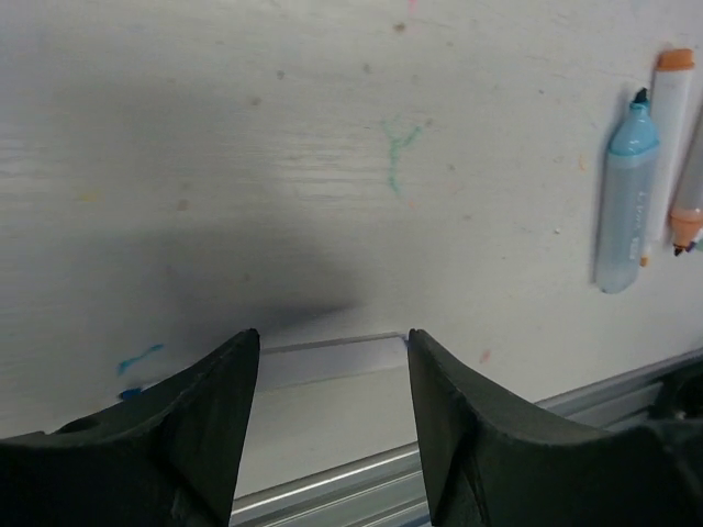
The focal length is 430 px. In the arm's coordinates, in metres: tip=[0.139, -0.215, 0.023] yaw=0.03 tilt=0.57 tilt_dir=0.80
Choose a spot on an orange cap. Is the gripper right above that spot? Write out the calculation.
Orange cap: pixel (677, 59)
Where the gripper would land: (317, 313)
Gap right in the image: about 0.163 m
Gap up in the image: about 0.089 m
Image right, in the arm's axes = (cos(yaw), sin(yaw)) = (cos(0.03), sin(0.03)) = (1.000, 0.030)
Image up, in the arm's axes = (-sin(yaw), cos(yaw)) = (-0.030, 1.000)
Move = gap right * image right + gap up * image up = 0.163 * (1.000, 0.030) + 0.089 * (-0.030, 1.000) = (0.160, 0.094) m
Target = tip + move = (0.139, -0.215) + (0.160, 0.094) = (0.299, -0.121) m
Distance to move = sqrt(0.160^2 + 0.094^2) = 0.186 m
Lined up (within 0.02 m)? 0.186 >= 0.02, so no
